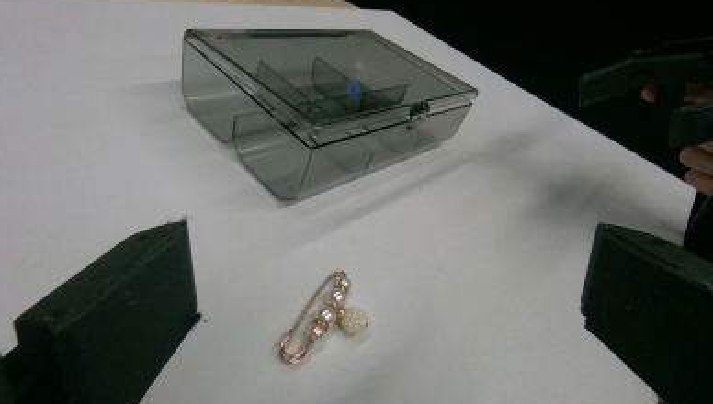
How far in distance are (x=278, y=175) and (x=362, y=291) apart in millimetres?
82

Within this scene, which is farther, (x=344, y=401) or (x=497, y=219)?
(x=497, y=219)

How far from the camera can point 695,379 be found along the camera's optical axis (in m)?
0.064

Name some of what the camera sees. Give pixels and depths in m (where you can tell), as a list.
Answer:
- box (322, 103)
- pin (324, 316): 0.176 m

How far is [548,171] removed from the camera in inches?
15.28

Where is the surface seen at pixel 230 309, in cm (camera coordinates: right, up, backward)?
(-5.5, -4.7, -17.2)

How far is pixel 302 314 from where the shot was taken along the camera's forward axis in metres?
0.179

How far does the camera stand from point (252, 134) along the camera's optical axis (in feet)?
0.757

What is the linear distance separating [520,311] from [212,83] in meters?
0.228

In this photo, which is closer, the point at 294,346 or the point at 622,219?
the point at 294,346

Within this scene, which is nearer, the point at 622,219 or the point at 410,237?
the point at 410,237

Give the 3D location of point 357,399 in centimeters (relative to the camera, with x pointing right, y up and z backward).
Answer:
(0.0, -8.1, -16.1)

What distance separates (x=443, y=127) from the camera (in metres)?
0.325

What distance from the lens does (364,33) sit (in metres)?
0.365

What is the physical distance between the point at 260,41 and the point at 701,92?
0.334 m

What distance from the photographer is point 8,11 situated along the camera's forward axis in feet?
0.952

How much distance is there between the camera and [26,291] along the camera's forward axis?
0.493ft

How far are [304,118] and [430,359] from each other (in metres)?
0.134
